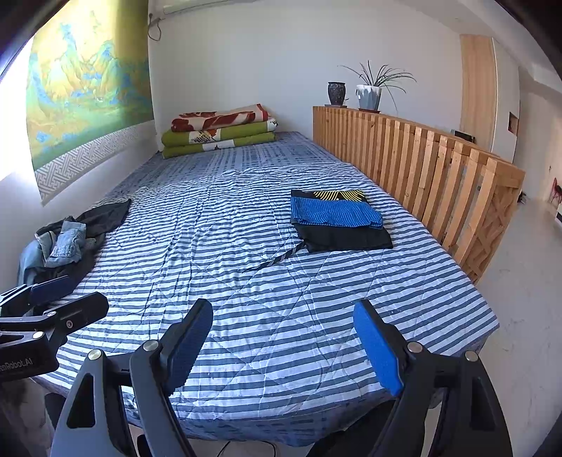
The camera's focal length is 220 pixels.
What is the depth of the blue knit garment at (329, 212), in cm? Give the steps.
Actual size ≈ 22.7 cm
Edges: (291, 210), (382, 215)
Size in the image = √((382 - 291)² + (215 - 210)²) = 91 px
Distance from the camera = focal length · actual size / size in the image = 220 · 22.7 / 91 = 54.9 cm
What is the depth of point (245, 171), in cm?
91.8
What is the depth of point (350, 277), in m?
0.403
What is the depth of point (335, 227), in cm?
50.0
